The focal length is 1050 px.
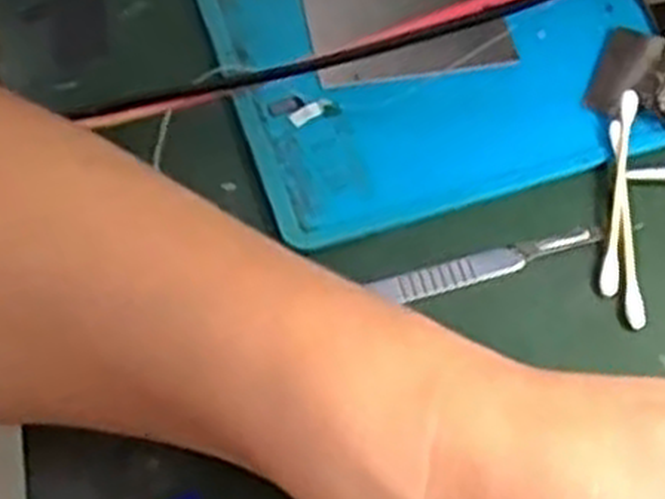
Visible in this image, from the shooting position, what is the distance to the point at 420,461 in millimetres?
195

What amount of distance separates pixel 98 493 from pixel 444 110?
15.3cm

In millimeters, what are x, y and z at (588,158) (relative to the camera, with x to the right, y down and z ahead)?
(81, -29, 325)

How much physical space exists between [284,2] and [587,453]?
0.223 metres

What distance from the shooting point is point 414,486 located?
0.644ft

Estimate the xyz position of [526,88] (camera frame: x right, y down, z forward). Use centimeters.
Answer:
(6.4, -5.3, 34.1)

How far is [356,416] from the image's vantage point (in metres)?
0.201

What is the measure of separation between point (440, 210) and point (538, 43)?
3.00 inches

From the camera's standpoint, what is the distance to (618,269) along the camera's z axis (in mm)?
301

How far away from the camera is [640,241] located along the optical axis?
310 millimetres

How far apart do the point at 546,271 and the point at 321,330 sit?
0.362 feet

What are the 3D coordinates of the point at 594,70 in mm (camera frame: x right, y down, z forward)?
(88, -60, 342)

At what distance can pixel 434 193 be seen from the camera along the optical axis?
1.055ft

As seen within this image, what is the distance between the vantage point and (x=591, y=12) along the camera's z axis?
35.9 cm

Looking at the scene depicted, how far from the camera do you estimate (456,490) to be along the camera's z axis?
0.634 ft

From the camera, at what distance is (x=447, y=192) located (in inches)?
12.67
